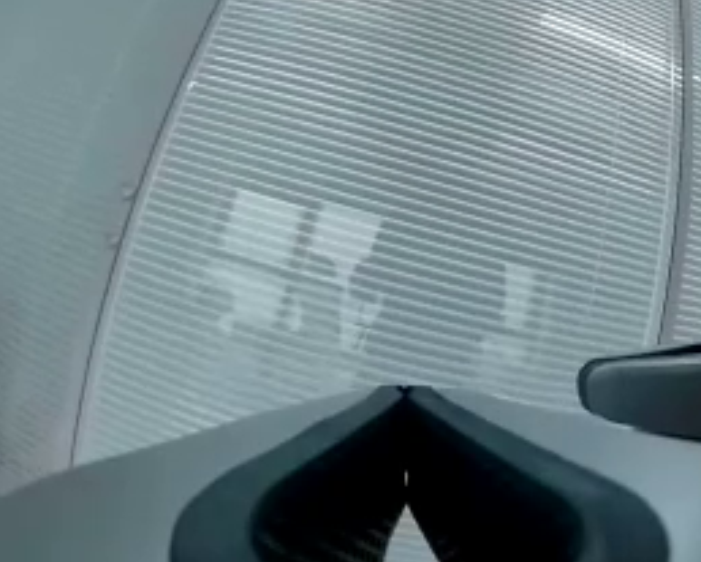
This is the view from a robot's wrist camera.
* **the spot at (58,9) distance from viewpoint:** 0.742m.
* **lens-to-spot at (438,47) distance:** 0.741m.
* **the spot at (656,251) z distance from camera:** 0.745m.
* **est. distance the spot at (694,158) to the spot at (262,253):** 0.984m.
